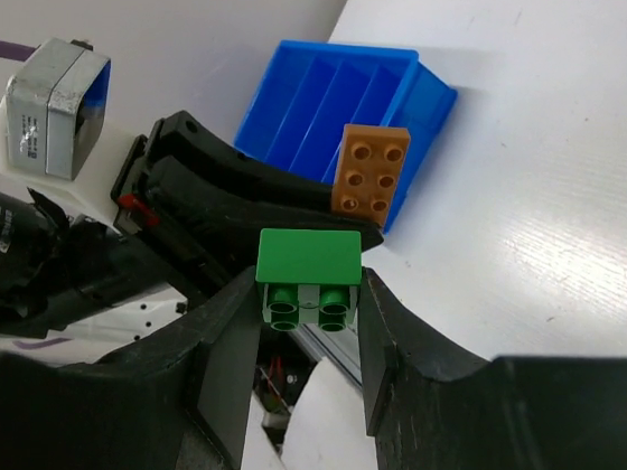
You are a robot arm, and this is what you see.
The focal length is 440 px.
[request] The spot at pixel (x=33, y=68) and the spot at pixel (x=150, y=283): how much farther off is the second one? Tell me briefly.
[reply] Just about 8.0 cm.
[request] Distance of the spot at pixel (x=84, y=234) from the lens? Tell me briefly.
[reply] I'd say 23.7 cm.
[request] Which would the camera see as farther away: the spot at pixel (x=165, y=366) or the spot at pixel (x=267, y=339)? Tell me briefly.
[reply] The spot at pixel (x=267, y=339), I'd say.
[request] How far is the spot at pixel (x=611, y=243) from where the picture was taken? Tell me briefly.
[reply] Roughly 33.7 cm from the viewpoint.
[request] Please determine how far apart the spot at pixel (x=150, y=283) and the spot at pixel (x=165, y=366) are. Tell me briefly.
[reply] Around 18.2 cm, point to point.
